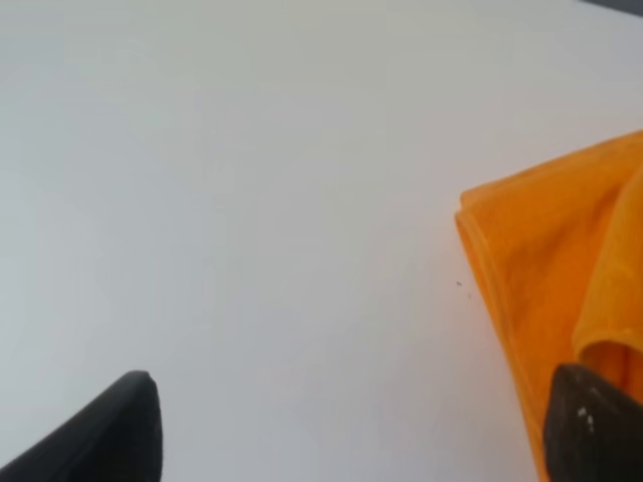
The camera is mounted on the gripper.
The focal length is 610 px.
Input: point (x=143, y=156) further than 27 in from cam
(Y/N)
Output: N.
Input: distance from camera to point (x=367, y=463), in inches? Leave out the unit.
Output: 12.0
Input: how far is it point (x=367, y=463) to point (x=262, y=178)
Measure in inches. Leave out the unit.
Output: 6.0
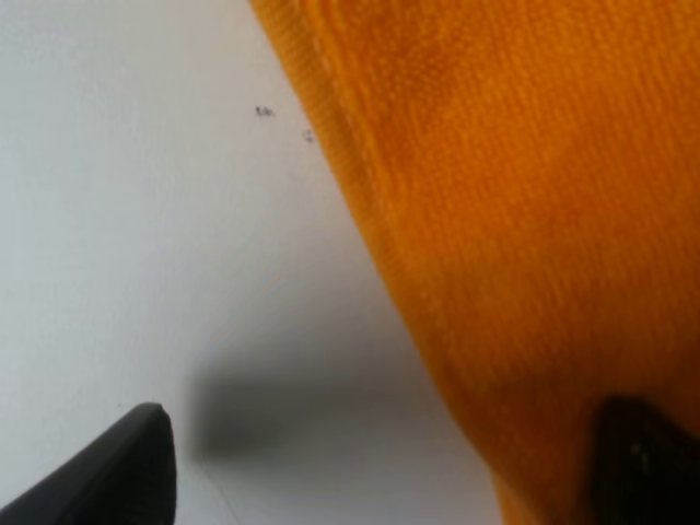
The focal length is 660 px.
Input: point (x=119, y=67) further than 7 in from cam
(Y/N)
Output: N.
Input: distance from camera to point (x=123, y=419), in inches? Leave out the unit.
Output: 4.0
Input: how far is it point (x=581, y=349) to point (x=119, y=67)
Measure in inches. Leave out the unit.
Output: 3.5
